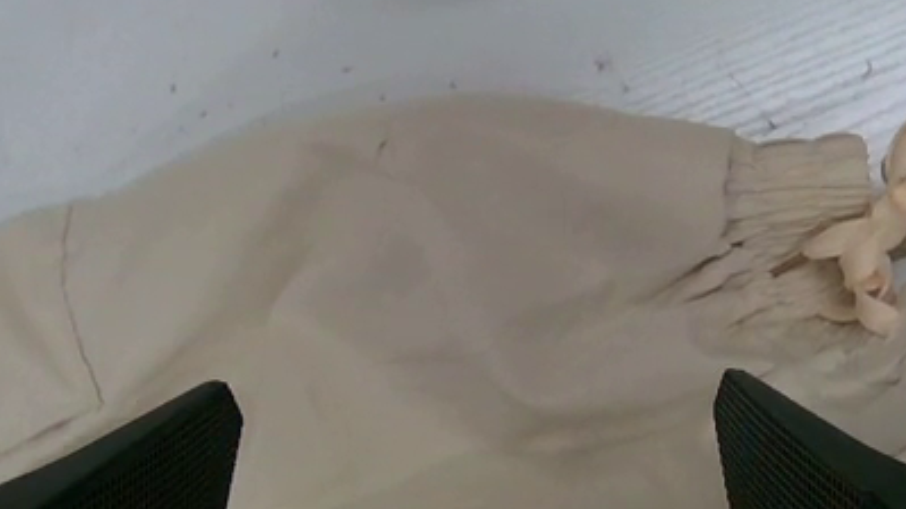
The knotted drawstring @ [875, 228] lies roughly 16.0 cm from the fingertips.
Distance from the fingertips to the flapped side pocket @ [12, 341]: 30.6 cm.
